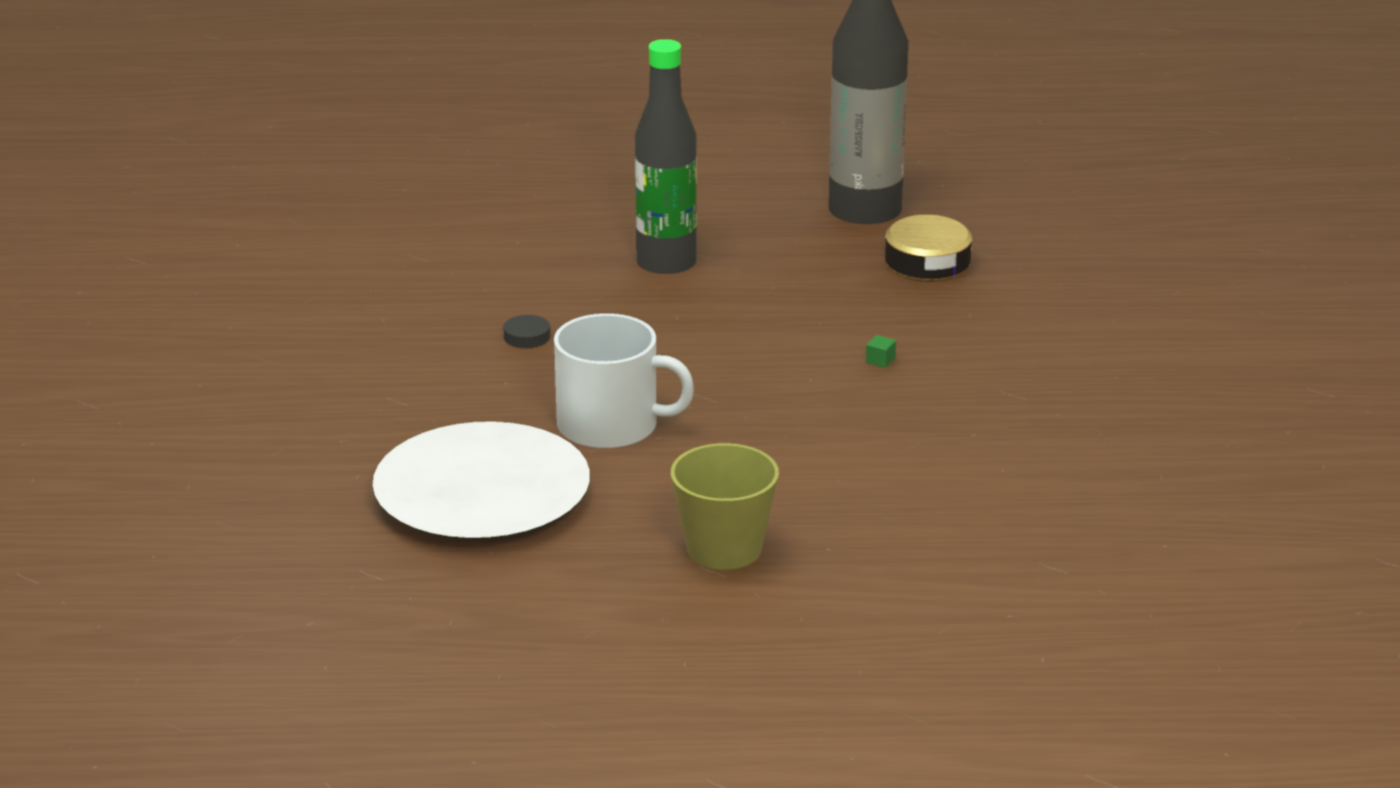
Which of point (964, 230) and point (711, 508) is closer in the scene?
point (711, 508)

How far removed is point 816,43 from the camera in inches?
127.56

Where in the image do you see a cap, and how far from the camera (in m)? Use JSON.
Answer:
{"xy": [526, 331], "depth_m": 2.619}

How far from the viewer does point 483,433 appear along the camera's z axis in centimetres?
245.5

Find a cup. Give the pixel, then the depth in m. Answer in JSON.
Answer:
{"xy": [724, 502], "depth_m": 2.247}

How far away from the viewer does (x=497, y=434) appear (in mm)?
2454

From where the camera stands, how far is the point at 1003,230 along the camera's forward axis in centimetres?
282.7

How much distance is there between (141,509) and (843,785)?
27.36 inches

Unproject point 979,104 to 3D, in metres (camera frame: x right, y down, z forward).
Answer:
(0.312, -0.323, 3.092)

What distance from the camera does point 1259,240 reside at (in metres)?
2.81

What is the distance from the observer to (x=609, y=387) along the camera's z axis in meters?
2.43

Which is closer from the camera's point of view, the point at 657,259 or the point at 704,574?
the point at 704,574

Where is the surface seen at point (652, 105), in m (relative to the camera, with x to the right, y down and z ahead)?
(-0.046, -0.278, 2.672)

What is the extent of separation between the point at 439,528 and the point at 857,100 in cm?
71.2

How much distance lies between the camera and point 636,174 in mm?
2713

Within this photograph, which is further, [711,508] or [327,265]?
[327,265]

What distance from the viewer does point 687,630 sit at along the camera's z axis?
222.1cm

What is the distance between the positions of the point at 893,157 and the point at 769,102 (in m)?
0.32

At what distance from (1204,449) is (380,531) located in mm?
729
